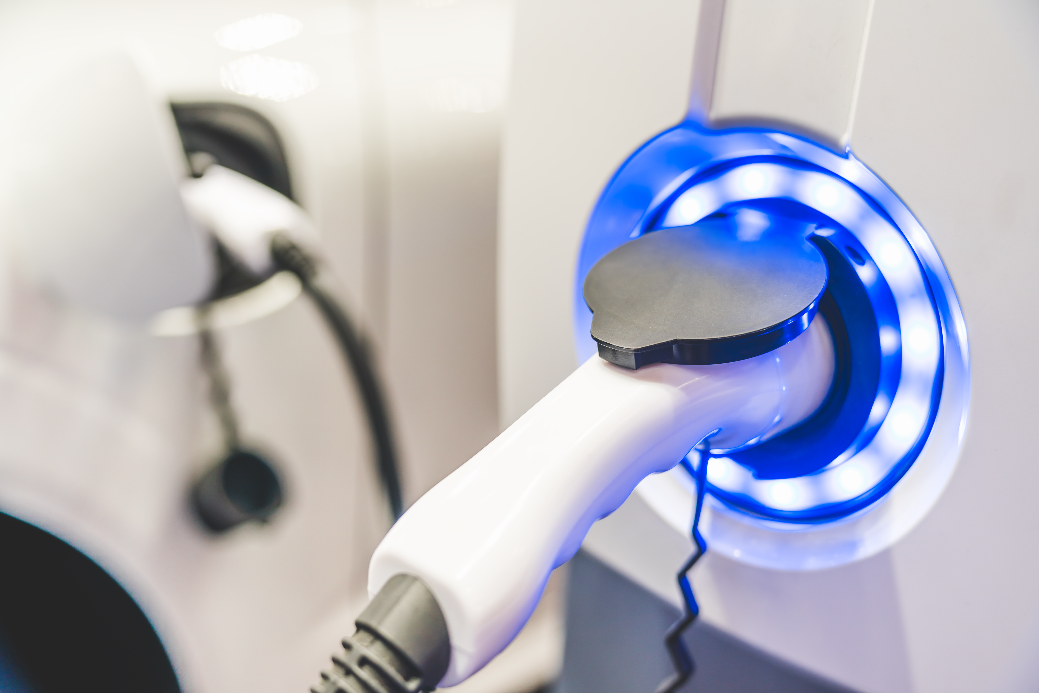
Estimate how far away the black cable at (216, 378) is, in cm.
100.0
